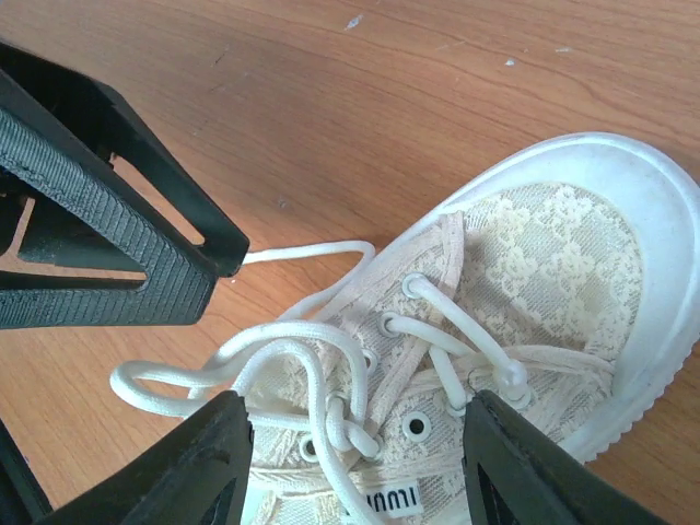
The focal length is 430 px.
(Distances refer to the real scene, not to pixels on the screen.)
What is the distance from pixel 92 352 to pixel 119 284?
0.18 m

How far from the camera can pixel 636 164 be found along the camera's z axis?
12.9 cm

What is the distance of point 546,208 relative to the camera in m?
0.14

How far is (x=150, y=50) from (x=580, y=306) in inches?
13.46

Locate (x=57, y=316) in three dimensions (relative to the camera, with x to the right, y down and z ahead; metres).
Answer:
(-0.068, 0.013, 0.098)

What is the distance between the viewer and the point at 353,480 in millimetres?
127

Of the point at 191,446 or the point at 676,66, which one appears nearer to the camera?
the point at 191,446

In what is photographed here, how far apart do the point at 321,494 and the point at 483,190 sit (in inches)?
4.36

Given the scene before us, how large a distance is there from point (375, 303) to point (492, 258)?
45mm

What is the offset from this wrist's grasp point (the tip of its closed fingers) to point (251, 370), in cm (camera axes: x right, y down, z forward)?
(-3.0, -0.2, 3.0)

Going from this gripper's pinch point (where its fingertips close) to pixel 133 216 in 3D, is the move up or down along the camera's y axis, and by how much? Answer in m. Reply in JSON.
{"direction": "up", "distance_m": 0.044}

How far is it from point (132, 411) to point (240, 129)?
173 millimetres

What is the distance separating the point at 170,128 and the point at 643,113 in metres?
0.27

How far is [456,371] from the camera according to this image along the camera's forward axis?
0.13 meters

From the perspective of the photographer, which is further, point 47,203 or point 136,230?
point 47,203

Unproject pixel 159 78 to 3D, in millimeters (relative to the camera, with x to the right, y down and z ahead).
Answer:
(-139, -133, 309)

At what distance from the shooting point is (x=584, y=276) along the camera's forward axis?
0.439 feet

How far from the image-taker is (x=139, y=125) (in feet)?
0.48

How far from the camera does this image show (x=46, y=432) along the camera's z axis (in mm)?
243

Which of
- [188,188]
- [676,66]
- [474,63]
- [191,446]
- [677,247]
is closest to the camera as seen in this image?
[191,446]

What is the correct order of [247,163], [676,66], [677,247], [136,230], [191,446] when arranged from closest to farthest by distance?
[191,446]
[136,230]
[677,247]
[676,66]
[247,163]

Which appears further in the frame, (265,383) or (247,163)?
(247,163)

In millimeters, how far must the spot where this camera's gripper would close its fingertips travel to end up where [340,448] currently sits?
37

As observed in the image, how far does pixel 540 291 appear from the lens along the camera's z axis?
0.14m

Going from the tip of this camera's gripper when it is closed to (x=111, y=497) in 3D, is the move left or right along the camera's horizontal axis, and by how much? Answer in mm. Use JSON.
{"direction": "left", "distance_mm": 31}

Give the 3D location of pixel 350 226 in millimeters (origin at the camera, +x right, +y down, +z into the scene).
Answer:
(0, -18, 216)

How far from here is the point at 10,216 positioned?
140 millimetres
